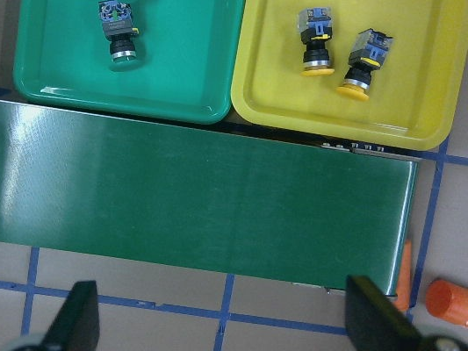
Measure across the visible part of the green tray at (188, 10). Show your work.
Physical size ≈ 25.1 cm
Edge pixels: (21, 4), (239, 28)
Apparent size = √((239 - 21)² + (28 - 4)²) = 219 px
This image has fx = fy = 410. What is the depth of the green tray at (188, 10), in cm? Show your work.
Depth = focal length × physical size / apparent size = 410 × 25.1 / 219 = 47.0 cm
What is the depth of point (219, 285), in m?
0.518
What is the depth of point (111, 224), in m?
0.439
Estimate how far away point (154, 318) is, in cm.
52.0
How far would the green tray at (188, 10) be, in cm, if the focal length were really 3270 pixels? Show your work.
Depth = focal length × physical size / apparent size = 3270 × 25.1 / 219 = 374.8 cm
